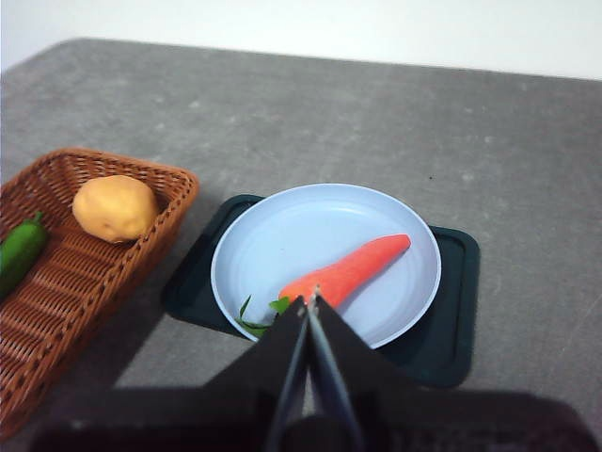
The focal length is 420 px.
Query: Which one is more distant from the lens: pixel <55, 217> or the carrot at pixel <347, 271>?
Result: pixel <55, 217>
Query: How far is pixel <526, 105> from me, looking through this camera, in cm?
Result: roughly 57.7 centimetres
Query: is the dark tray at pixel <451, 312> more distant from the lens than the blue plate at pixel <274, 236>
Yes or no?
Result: no
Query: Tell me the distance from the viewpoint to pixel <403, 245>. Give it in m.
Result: roughly 0.384 metres
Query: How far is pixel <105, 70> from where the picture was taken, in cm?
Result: roughly 75.2 centimetres
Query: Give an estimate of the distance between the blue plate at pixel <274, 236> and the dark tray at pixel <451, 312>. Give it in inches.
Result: roughly 6.9 inches
